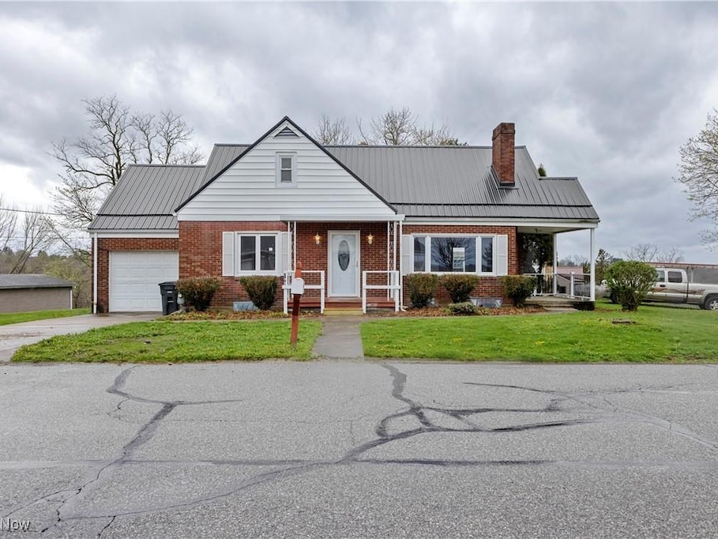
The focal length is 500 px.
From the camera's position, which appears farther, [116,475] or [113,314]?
[113,314]

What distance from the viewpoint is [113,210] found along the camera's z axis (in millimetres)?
19147

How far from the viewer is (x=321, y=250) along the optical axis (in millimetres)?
17327

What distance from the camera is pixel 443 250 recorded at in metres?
17.9

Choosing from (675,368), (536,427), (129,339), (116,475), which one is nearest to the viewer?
(116,475)

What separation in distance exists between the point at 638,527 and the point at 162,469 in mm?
3403

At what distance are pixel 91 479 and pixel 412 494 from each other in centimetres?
240

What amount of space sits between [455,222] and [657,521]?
15.0 metres

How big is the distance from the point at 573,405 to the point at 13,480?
544 cm

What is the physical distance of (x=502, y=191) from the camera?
19.1 meters

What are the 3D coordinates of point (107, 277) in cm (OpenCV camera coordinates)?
(-944, 28, 1879)

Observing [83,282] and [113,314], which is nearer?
[113,314]

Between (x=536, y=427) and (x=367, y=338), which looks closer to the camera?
(x=536, y=427)

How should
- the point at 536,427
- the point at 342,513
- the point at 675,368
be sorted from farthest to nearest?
1. the point at 675,368
2. the point at 536,427
3. the point at 342,513

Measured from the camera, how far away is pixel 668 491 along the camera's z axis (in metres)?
3.55

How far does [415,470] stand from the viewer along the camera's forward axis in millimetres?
3886

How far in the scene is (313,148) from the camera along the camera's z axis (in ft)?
56.1

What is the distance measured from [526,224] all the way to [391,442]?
14.7m

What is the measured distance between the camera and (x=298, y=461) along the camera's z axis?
4.06m

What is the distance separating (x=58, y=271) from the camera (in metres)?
41.8

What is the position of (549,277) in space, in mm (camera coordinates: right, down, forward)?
(7894, 308, 20511)

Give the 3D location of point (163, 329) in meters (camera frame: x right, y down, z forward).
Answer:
(-4.55, 1.41, 11.64)

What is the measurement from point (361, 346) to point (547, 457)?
570 centimetres
